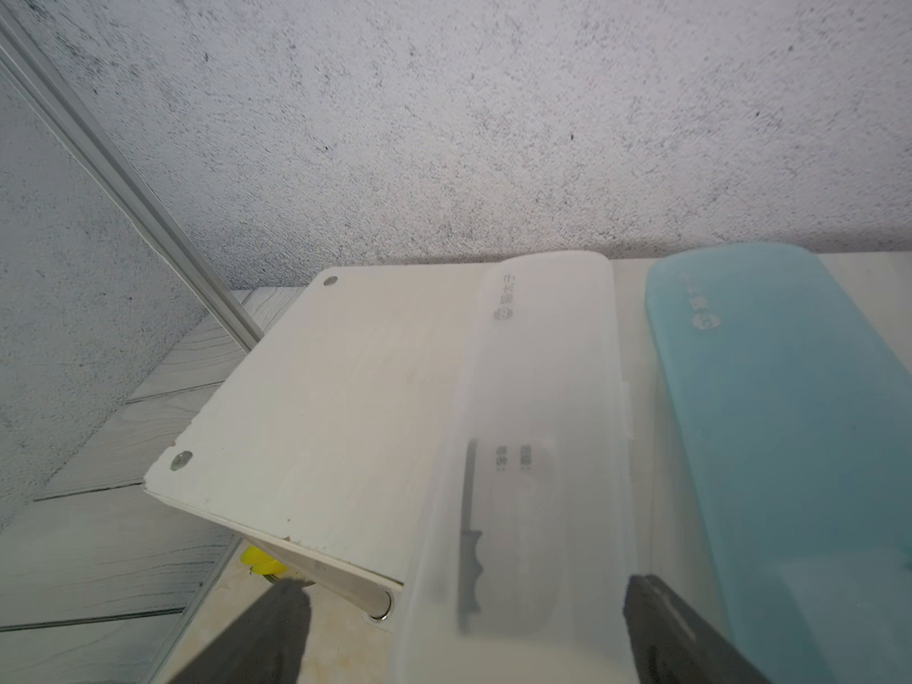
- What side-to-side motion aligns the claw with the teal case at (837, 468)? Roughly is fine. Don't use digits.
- twelve centimetres right
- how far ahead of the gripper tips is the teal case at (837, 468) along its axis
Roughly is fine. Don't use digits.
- three centimetres
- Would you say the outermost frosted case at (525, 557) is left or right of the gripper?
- right
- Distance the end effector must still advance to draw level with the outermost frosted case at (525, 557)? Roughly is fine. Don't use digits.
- three centimetres
